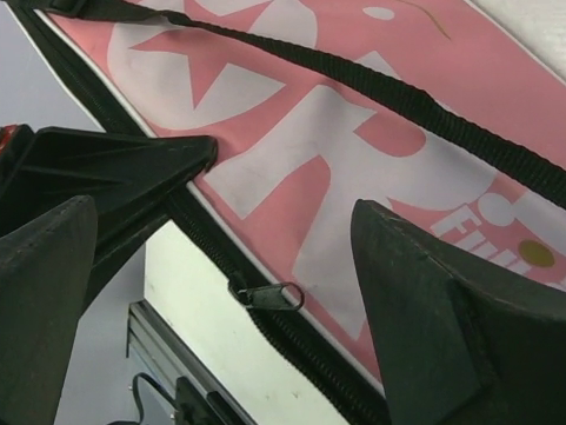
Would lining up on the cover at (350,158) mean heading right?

yes

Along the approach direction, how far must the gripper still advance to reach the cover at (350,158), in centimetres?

5.3 centimetres

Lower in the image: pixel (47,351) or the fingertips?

pixel (47,351)

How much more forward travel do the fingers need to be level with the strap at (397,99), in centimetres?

8.3 centimetres

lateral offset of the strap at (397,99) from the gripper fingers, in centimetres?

7.8 centimetres right

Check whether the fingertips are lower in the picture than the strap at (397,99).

yes

